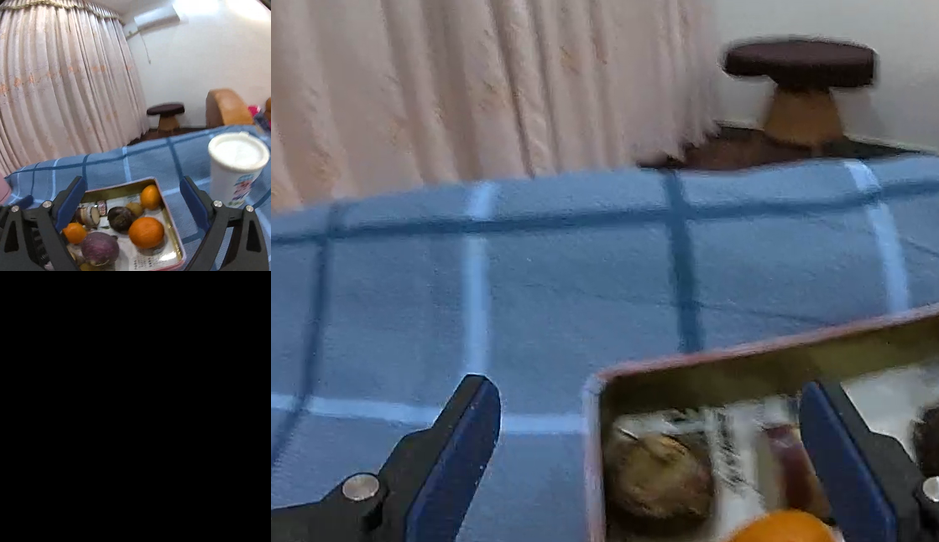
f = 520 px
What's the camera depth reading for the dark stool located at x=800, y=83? 1726 mm
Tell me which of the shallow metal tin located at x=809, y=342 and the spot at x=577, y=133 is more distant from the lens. the spot at x=577, y=133
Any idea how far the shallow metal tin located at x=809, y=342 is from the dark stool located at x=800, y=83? 1827 mm
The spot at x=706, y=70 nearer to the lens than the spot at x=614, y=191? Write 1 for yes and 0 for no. 0
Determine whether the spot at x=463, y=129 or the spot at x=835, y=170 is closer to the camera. the spot at x=835, y=170
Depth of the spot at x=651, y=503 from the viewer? 154 mm
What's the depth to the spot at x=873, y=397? 188 mm
